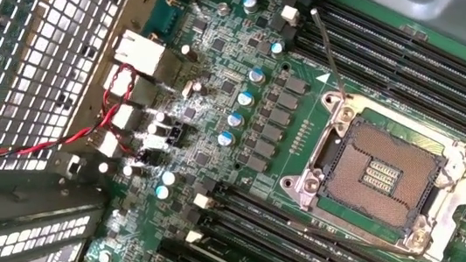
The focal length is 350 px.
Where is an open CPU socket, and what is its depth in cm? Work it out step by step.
Position in the image: (380, 173)
Edges: (317, 145), (453, 212)
Span in the image = sqrt((453 - 317)^2 + (212 - 145)^2) = 152 px
Physical span ≈ 8.6 cm
Distance = focal length * physical span / span in the image = 350 * 8.6 / 152 = 19.8 cm
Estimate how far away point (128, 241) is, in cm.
21.6
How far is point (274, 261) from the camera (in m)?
0.21
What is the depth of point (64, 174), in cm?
18.9
